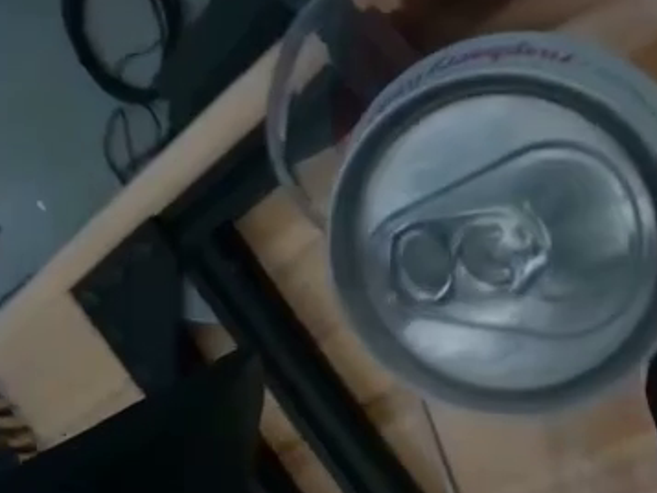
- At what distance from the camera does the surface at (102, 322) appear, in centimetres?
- The camera is 28 centimetres from the surface at (102, 322).
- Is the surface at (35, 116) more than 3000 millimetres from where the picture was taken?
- No
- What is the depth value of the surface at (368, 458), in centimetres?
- Looks like 25 centimetres.
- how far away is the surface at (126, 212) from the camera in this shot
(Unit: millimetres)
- Close to 272 millimetres.
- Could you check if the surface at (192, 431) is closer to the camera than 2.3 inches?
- No
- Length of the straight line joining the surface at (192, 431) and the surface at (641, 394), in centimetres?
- Around 19 centimetres, point to point.
